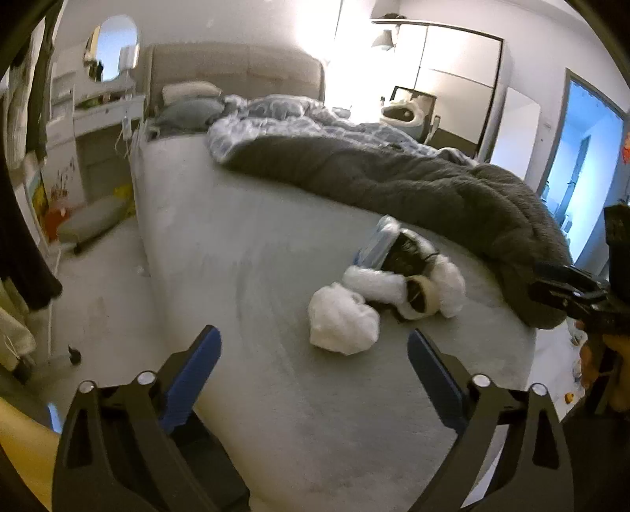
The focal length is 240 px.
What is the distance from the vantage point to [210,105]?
0.975 metres

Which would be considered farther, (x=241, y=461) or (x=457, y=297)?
(x=457, y=297)

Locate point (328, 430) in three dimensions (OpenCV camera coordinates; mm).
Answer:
(12, 129, 152)

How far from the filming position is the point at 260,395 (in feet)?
0.566

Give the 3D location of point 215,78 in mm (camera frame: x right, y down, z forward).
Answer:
(-666, -1242, 1203)

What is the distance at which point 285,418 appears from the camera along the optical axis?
0.159m

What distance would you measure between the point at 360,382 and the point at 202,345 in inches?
5.80

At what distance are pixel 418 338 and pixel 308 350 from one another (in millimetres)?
130

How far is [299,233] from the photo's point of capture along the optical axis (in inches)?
13.99

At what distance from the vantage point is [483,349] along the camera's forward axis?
0.220 metres

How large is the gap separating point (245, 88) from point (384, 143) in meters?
1.108

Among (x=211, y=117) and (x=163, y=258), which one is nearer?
(x=163, y=258)

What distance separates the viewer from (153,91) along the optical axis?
98.1 centimetres

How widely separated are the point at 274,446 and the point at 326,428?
43mm

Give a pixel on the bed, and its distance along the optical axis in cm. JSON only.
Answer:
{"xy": [243, 251], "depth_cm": 30.6}

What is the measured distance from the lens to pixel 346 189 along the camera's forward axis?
1.459 ft

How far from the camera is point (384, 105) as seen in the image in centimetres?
175.0

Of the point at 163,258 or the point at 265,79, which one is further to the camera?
the point at 265,79
